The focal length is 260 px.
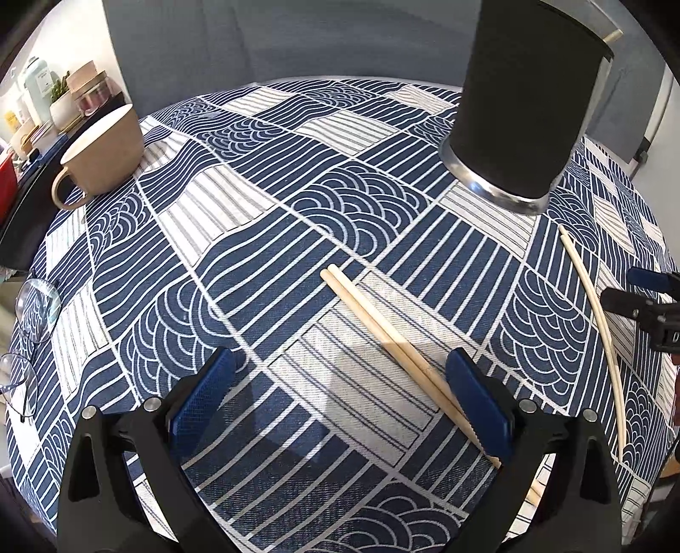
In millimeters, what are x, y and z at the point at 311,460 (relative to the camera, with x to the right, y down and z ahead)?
(-12, 78, 92)

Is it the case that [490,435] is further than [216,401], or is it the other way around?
[216,401]

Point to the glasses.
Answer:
(36,306)

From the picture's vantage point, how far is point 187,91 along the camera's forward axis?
28.7 centimetres

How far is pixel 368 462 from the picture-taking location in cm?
9.2

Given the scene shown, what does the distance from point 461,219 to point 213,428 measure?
189 mm

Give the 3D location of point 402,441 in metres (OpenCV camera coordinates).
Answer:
(0.028, 0.072, 0.096)

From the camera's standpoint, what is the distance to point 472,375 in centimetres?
8.5

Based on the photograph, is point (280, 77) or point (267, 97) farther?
point (280, 77)

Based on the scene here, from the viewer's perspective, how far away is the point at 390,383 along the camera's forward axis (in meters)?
0.11

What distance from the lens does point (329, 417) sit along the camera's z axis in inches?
4.02

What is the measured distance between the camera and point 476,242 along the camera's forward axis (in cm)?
15.1

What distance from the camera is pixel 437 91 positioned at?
295 mm

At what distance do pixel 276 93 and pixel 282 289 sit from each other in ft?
0.96

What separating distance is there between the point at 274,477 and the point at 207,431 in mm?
38

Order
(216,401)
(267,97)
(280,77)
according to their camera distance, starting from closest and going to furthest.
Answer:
(216,401) → (267,97) → (280,77)

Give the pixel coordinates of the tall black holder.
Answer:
[531,98]

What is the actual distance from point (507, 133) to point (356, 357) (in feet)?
0.56

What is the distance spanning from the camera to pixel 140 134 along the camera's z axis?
18.7 centimetres
